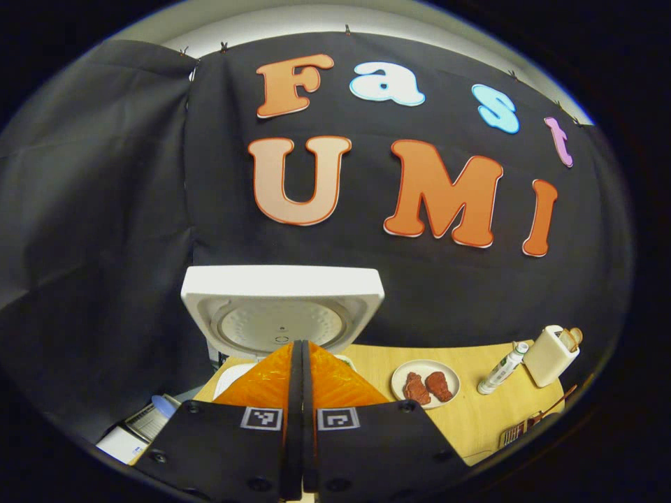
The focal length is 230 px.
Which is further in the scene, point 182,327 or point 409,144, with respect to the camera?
point 182,327

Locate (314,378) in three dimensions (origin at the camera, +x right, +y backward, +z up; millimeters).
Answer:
(-8, -98, -74)

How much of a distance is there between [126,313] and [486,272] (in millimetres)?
1151

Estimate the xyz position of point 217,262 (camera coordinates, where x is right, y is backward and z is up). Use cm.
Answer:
(-46.6, -80.2, -4.9)

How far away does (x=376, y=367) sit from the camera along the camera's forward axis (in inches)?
22.25

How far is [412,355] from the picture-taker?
62.3 cm

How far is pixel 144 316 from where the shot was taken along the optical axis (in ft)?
1.744

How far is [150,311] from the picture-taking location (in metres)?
0.562

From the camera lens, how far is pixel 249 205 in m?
0.713

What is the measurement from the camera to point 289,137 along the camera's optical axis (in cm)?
61.1

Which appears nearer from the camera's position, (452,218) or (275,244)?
(452,218)

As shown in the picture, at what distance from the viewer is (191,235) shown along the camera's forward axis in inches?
30.34

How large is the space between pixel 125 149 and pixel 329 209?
69.2 cm

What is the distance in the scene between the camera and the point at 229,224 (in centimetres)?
74.6

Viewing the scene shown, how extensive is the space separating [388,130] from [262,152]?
0.408 meters

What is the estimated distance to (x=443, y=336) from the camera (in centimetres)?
67.6

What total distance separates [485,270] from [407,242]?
0.280m

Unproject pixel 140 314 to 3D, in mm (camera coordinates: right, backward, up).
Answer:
(-648, -512, -247)

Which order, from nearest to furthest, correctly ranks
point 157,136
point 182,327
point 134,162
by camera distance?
point 134,162 < point 157,136 < point 182,327

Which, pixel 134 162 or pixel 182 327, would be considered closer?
pixel 134 162

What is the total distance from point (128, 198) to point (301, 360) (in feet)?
2.397

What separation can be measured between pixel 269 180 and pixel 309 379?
2.293 feet

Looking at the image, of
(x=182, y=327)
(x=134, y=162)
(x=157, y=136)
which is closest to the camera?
(x=134, y=162)
